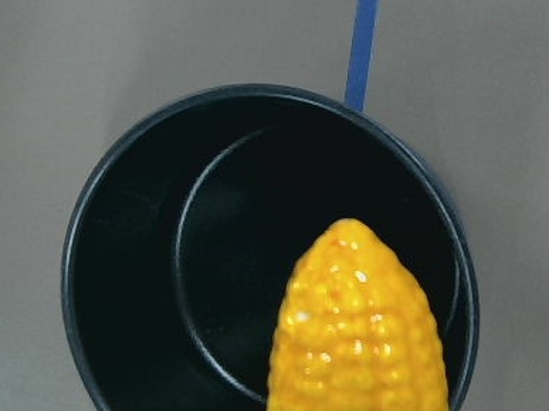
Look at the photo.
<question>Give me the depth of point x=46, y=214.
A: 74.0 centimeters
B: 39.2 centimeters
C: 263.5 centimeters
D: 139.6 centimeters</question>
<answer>B</answer>
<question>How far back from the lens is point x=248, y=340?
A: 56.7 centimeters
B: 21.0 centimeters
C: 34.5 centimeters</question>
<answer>C</answer>
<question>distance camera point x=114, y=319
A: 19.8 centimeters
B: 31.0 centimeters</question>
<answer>B</answer>
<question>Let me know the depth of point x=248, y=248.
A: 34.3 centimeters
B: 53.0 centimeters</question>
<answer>A</answer>
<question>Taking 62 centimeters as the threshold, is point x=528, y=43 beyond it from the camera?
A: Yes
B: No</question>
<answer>B</answer>
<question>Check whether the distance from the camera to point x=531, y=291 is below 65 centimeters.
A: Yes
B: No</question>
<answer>A</answer>
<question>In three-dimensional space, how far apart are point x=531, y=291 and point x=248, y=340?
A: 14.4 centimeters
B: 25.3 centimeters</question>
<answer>A</answer>
